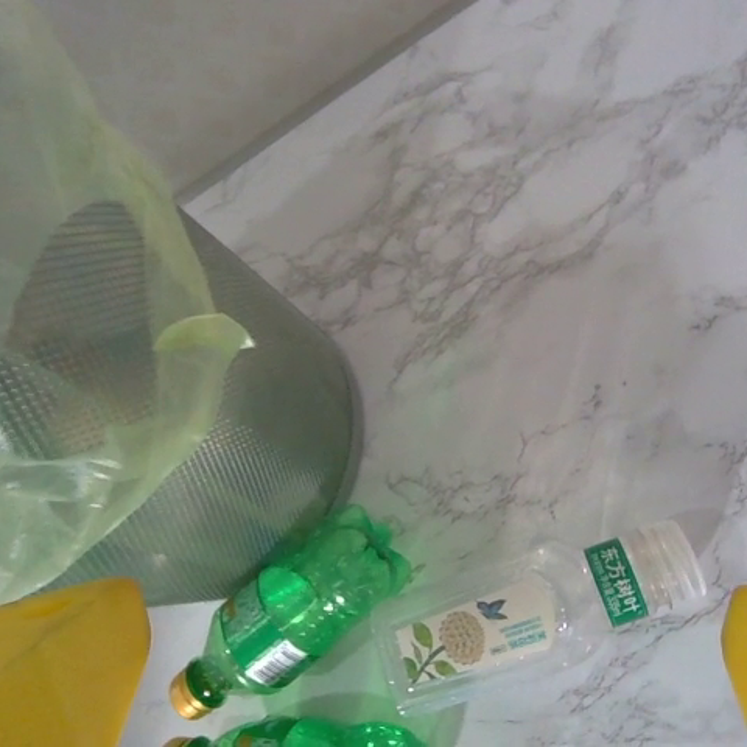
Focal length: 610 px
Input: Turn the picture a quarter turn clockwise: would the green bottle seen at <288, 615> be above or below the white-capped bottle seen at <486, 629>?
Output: above
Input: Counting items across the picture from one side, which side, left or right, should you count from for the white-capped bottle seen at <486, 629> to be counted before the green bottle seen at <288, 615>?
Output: right
